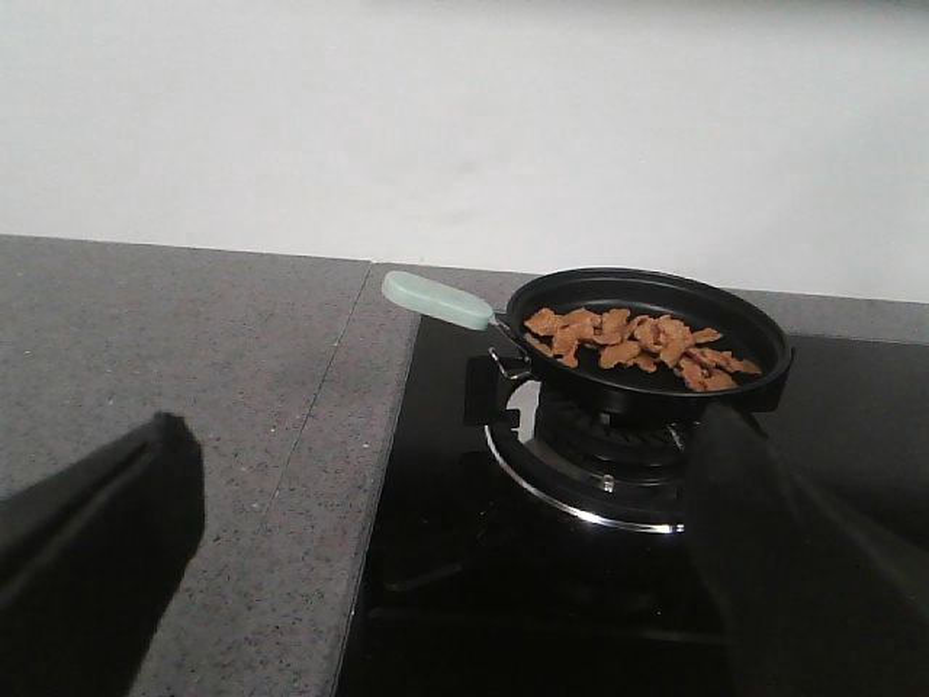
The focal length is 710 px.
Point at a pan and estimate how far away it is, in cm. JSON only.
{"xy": [646, 398], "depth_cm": 36.2}
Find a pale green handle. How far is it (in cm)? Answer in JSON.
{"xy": [411, 291], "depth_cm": 38.8}
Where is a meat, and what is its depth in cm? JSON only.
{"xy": [646, 341], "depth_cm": 43.7}
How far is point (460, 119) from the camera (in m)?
0.644
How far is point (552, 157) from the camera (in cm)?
65.8
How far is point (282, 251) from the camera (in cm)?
71.5
